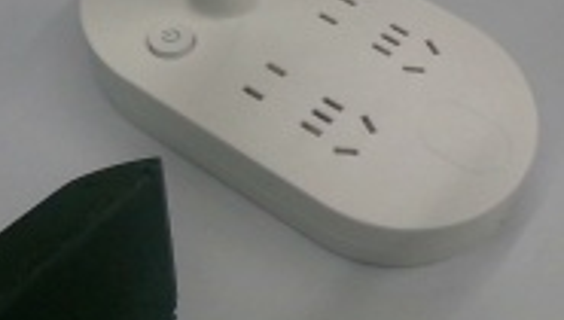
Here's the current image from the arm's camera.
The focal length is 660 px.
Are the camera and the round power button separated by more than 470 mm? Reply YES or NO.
NO
